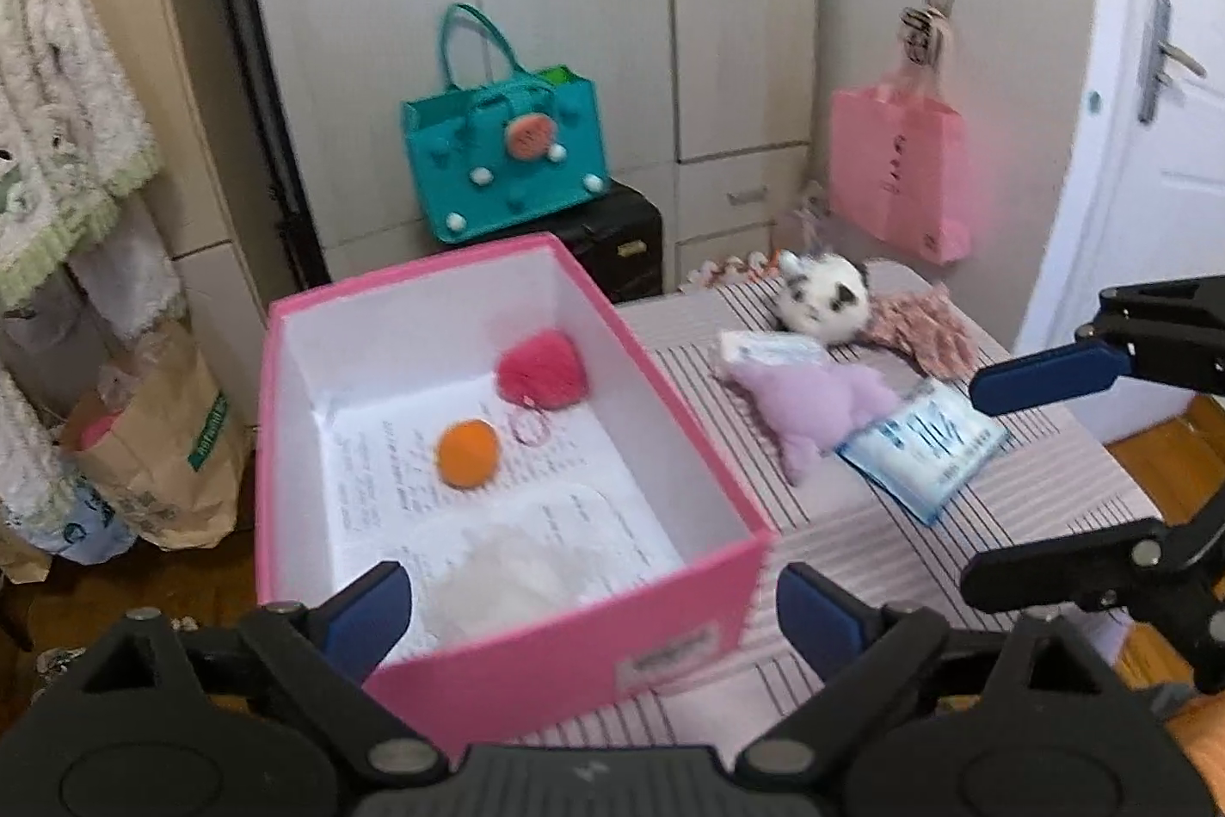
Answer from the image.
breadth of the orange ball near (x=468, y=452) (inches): 1.7
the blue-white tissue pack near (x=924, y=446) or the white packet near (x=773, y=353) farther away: white packet
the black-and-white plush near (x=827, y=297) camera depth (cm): 46.3
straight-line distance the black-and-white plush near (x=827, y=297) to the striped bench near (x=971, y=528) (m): 0.205
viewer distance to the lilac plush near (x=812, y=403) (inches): 16.2
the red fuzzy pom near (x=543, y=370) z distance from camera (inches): 17.8
